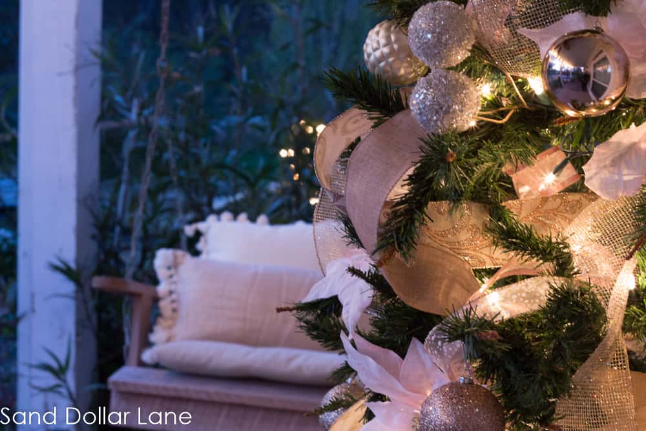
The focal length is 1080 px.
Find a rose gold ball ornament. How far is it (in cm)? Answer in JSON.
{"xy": [585, 73], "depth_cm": 85.6}
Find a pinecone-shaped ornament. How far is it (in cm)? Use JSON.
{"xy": [391, 55], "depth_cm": 103.6}
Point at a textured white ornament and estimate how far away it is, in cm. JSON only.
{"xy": [445, 102], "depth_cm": 90.4}
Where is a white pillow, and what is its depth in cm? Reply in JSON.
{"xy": [246, 362], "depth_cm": 237.6}
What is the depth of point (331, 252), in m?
1.14
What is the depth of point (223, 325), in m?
2.57
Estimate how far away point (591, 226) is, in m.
0.94
